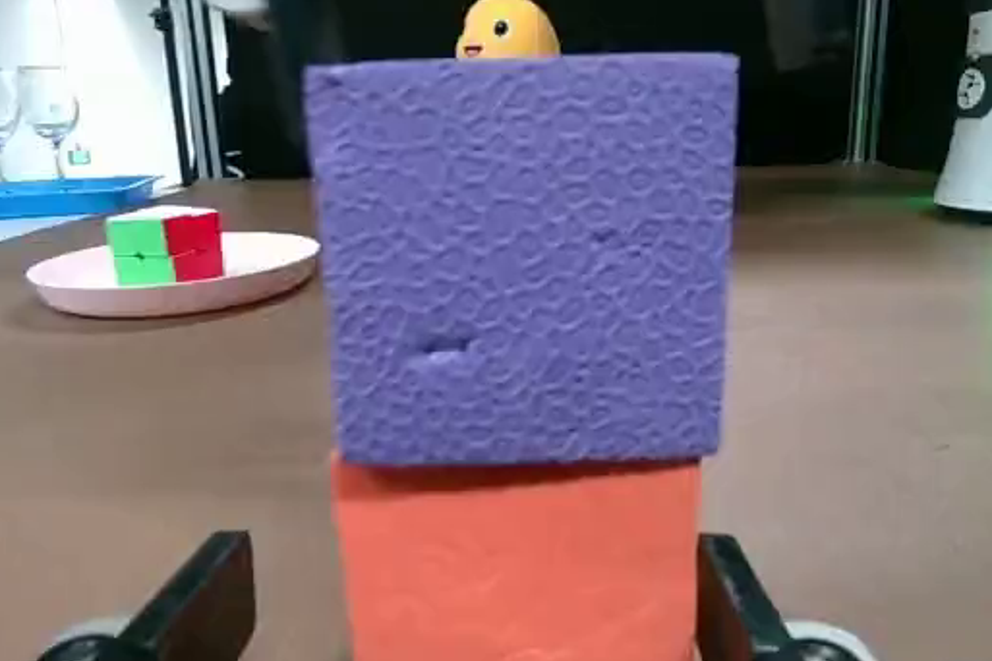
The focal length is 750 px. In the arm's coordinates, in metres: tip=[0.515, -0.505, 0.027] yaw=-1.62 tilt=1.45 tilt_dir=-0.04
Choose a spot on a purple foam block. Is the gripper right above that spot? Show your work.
Purple foam block: pixel (526, 261)
Going straight down, the gripper lands at: (487, 658)
Offset right in the image ≈ 0.014 m
Offset up in the image ≈ -0.031 m (measured parallel to the ground, though from here the point appears above the landing spot)
Image right, in the arm's axes = (cos(yaw), sin(yaw)) = (cos(-1.62), sin(-1.62)) = (-0.049, -0.999)
Image up, in the arm's axes = (-sin(yaw), cos(yaw)) = (0.999, -0.049)
Move = offset right * image right + offset up * image up = 0.014 * (-0.049, -0.999) + (-0.031) * (0.999, -0.049) = (-0.032, -0.012) m
Goal = tip + move = (0.515, -0.505) + (-0.032, -0.012) = (0.483, -0.517) m
Length of the move = sqrt((-0.032)^2 + (-0.012)^2) = 0.034 m
Lined up (within 0.02 m)? 0.034 >= 0.02, so no
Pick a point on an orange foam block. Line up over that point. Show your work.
Orange foam block: pixel (517, 602)
Going straight down, the gripper lands at: (487, 658)
Offset right in the image ≈ 0.009 m
Offset up in the image ≈ -0.029 m (measured parallel to the ground, though from here the point appears above the landing spot)
Image right, in the arm's axes = (cos(yaw), sin(yaw)) = (cos(-1.62), sin(-1.62)) = (-0.049, -0.999)
Image up, in the arm's axes = (-sin(yaw), cos(yaw)) = (0.999, -0.049)
Move = offset right * image right + offset up * image up = 0.009 * (-0.049, -0.999) + (-0.029) * (0.999, -0.049) = (-0.029, -0.008) m
Goal = tip + move = (0.515, -0.505) + (-0.029, -0.008) = (0.486, -0.513) m
Length of the move = sqrt((-0.029)^2 + (-0.008)^2) = 0.030 m
Already lined up (within 0.02 m)? 0.030 >= 0.02, so no
